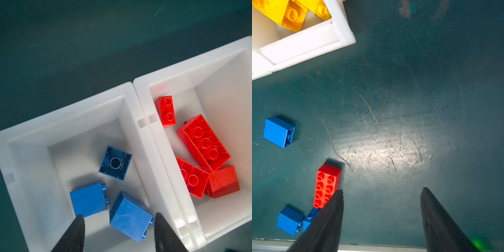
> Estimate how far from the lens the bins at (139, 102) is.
Estimated at 12.3 centimetres.
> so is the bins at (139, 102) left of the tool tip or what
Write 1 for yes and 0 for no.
0
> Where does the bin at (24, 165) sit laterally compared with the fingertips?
Estimate: 8.0 centimetres left.
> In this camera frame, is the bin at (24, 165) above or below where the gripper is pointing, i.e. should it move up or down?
Looks like up.
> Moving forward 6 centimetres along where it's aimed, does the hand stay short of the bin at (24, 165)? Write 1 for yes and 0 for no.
0
